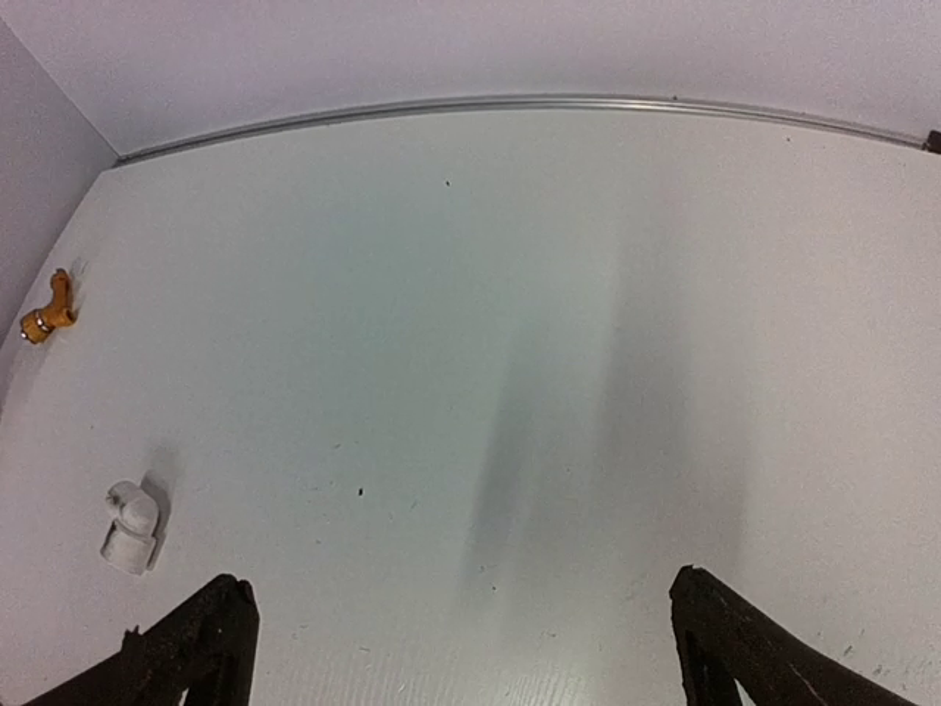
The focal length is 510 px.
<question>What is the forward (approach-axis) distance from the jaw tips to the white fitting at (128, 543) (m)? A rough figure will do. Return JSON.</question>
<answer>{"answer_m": 0.15}</answer>
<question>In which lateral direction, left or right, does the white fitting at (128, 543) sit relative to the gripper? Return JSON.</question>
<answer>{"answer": "left"}</answer>
